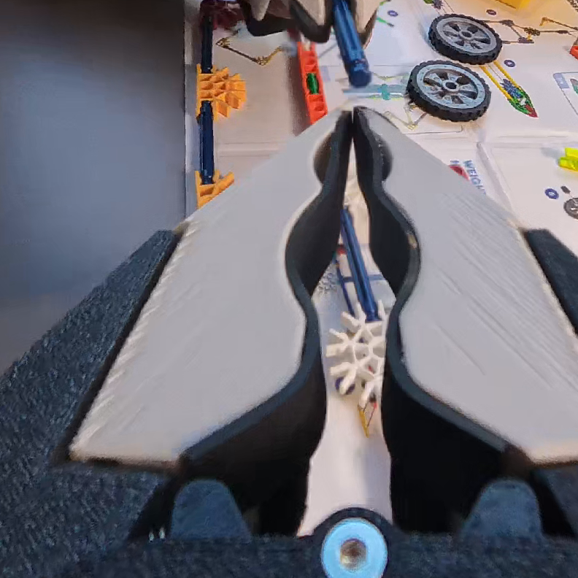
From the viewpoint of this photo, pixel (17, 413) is 76 millimetres away.
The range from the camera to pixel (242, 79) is 292 millimetres.
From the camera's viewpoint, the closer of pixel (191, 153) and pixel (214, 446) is pixel (214, 446).
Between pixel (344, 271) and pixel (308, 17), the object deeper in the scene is pixel (344, 271).
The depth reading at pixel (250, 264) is 91 millimetres.
